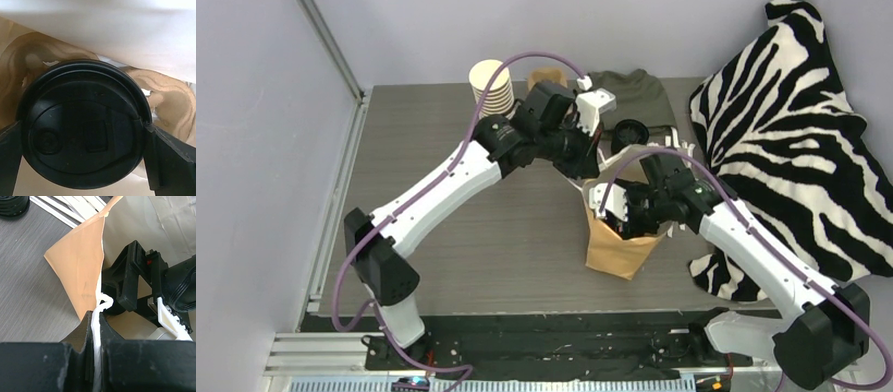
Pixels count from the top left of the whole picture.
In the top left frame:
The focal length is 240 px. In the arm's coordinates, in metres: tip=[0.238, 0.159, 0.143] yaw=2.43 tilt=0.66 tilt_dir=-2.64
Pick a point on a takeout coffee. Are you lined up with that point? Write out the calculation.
Takeout coffee: at (74, 98)
Spot straight below the gripper: (82, 130)
Gap right in the image ~ -0.007 m
Gap up in the image ~ 0.023 m
Image right, in the arm's axes = (cos(yaw), sin(yaw)) = (cos(2.43), sin(2.43)) = (-0.757, 0.653)
Image up, in the arm's axes = (-sin(yaw), cos(yaw)) = (-0.653, -0.757)
Move = gap right * image right + gap up * image up = -0.007 * (-0.757, 0.653) + 0.023 * (-0.653, -0.757) = (-0.010, -0.022) m
Goal = tip + move = (0.238, 0.159) + (-0.010, -0.022) = (0.228, 0.137) m
Length of the move = sqrt((-0.010)**2 + (-0.022)**2) = 0.024 m
Lined up (within 0.02 m)? 0.024 >= 0.02, so no
